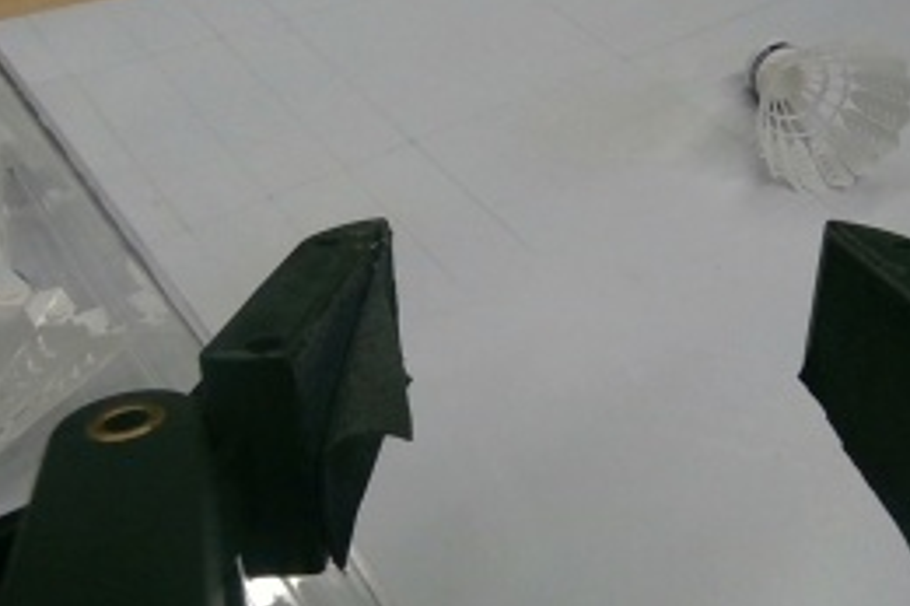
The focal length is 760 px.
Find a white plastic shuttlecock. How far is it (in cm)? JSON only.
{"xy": [831, 89], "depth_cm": 31.6}
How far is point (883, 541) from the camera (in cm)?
21.8
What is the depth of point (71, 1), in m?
0.332
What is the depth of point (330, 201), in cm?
27.2
